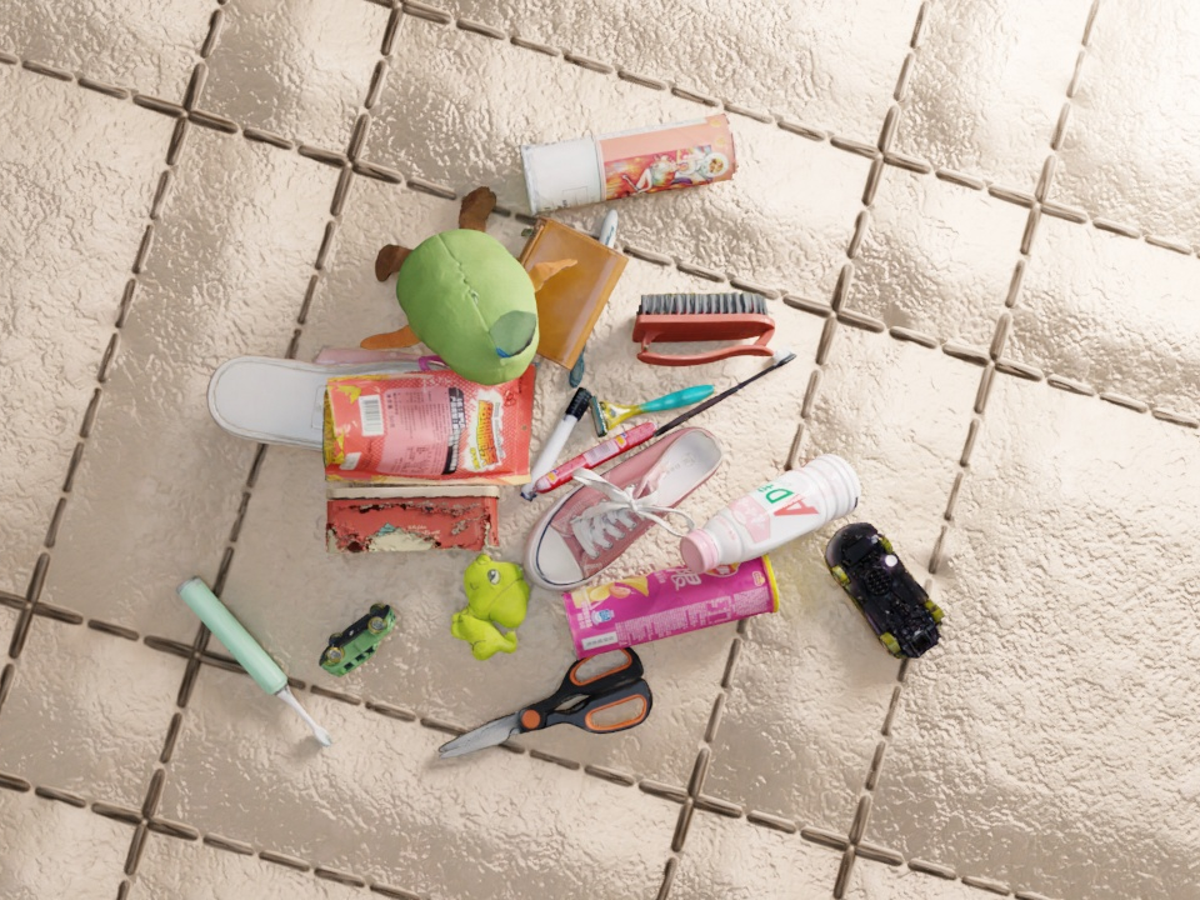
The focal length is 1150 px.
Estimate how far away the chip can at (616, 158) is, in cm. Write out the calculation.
Edges: (525, 182), (734, 147)
Real size across the view ~ 21.6 cm
Size in the image = sqrt((734 - 525)**2 + (182 - 147)**2) = 212 px
Distance from the camera = focal length * real size / size in the image = 1150 * 21.6 / 212 = 117.2 cm
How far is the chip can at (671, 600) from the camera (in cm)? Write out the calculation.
Edges: (569, 626), (775, 577)
Real size across the view ~ 21.5 cm
Size in the image = sqrt((775 - 569)**2 + (626 - 577)**2) = 212 px
Distance from the camera = focal length * real size / size in the image = 1150 * 21.5 / 212 = 116.6 cm
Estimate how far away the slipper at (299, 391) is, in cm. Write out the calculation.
Edges: (218, 367), (443, 365)
Real size across the view ~ 22.8 cm
Size in the image = sqrt((443 - 218)**2 + (367 - 365)**2) = 225 px
Distance from the camera = focal length * real size / size in the image = 1150 * 22.8 / 225 = 116.5 cm
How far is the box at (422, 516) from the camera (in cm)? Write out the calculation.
Edges: (325, 520), (498, 516)
Real size across the view ~ 17.2 cm
Size in the image = sqrt((498 - 325)**2 + (520 - 516)**2) = 173 px
Distance from the camera = focal length * real size / size in the image = 1150 * 17.2 / 173 = 114.3 cm
